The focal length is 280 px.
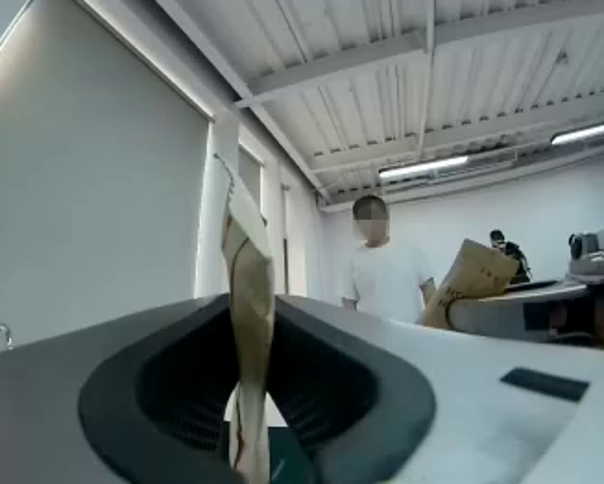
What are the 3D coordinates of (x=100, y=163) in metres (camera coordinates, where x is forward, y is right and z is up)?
(1.110, -0.985, 0.340)

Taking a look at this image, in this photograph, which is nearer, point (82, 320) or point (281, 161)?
point (82, 320)

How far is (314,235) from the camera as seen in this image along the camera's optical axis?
174.73 inches

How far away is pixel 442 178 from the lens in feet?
13.999

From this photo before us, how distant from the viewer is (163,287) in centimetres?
157.0

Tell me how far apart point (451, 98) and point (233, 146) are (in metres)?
2.374

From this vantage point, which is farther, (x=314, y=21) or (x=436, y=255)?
(x=436, y=255)

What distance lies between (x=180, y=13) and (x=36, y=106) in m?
1.012

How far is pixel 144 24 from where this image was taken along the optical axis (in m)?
1.094

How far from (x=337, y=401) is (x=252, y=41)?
7.348 feet

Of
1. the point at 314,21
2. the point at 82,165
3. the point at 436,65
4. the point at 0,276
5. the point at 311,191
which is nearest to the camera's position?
the point at 0,276

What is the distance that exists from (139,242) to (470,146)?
13.903 feet

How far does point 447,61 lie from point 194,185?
2.448 m

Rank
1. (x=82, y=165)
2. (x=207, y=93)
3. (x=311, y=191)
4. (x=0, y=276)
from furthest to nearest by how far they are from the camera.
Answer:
(x=311, y=191) → (x=207, y=93) → (x=82, y=165) → (x=0, y=276)

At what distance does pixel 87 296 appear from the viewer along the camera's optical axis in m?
1.070

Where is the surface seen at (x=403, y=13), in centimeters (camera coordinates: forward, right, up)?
(154.7, 81.6, 155.4)

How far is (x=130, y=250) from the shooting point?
1321 millimetres

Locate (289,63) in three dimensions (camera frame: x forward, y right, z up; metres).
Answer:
(1.971, -0.063, 1.443)

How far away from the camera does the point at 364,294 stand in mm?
1806

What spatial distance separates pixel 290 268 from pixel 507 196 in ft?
12.410

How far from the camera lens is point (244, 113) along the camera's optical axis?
7.580 ft

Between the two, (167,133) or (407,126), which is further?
(407,126)

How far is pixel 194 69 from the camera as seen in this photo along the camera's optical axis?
1.587 meters
